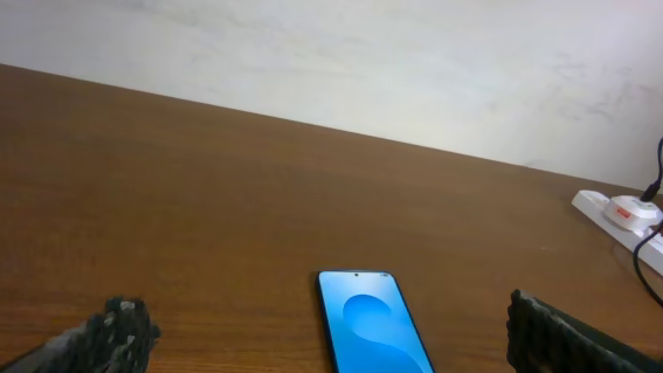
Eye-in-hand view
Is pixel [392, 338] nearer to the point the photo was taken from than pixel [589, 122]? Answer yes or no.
yes
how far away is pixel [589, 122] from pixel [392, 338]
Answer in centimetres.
61.6cm
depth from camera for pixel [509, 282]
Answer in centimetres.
40.8cm
